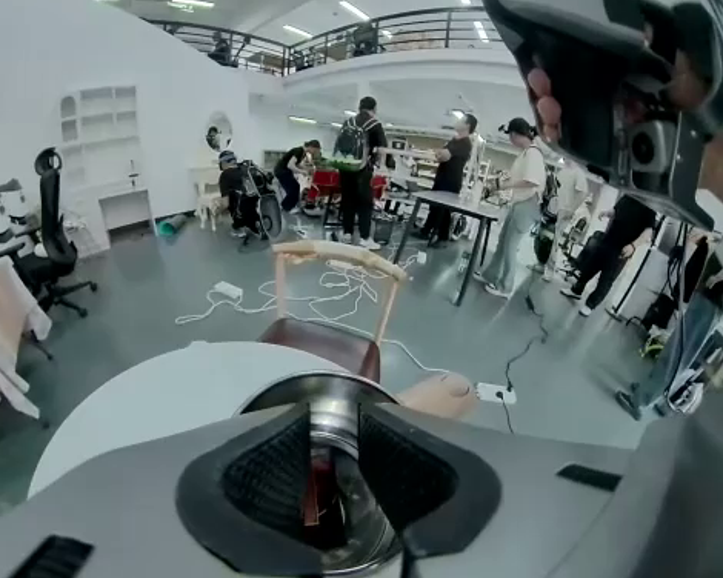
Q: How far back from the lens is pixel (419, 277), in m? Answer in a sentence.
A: Pixel (419, 277) sits about 2.39 m away.
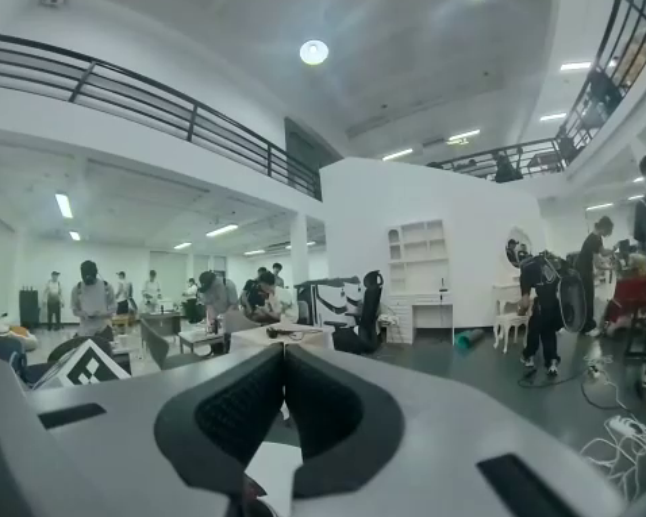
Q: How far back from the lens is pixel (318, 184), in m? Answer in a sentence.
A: Pixel (318, 184) sits about 5.62 m away.
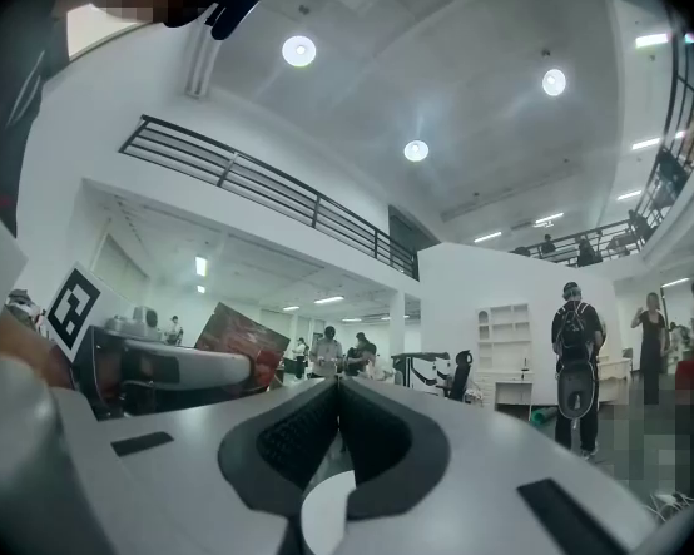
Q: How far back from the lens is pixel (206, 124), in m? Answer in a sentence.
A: Pixel (206, 124) sits about 2.60 m away.
